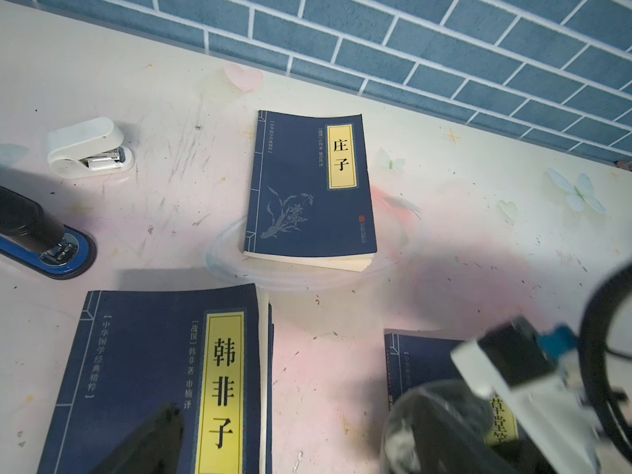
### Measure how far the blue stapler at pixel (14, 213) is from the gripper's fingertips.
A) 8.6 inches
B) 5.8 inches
A

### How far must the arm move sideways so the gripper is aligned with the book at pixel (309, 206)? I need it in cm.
1.3 centimeters right.

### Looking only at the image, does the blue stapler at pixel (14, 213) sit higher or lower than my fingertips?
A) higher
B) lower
A

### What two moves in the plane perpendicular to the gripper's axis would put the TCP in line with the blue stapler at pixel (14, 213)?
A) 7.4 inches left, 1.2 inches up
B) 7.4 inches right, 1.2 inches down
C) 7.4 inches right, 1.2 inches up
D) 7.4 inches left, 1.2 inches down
A

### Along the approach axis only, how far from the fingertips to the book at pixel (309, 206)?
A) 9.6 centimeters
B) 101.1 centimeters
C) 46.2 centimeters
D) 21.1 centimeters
D

